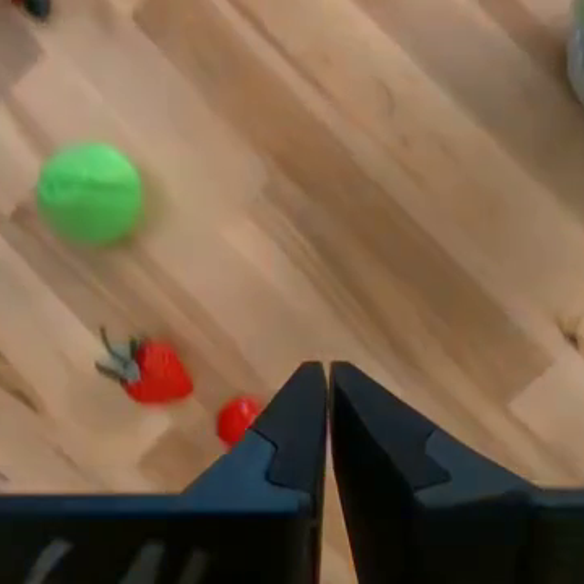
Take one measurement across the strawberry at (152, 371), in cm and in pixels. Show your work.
Real size: about 4.8 cm
Edges: (100, 362), (192, 379)
Apparent size = sqrt((192 - 100)^2 + (379 - 362)^2) = 94 px
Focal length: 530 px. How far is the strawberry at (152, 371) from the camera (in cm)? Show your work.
Depth = focal length * real size / apparent size = 530 * 4.8 / 94 = 27.1 cm
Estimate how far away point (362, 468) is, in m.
0.08
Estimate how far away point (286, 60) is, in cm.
27.7
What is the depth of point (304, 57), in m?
0.28
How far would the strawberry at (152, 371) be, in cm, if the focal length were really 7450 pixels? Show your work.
Depth = focal length * real size / apparent size = 7450 * 4.8 / 94 = 380.4 cm
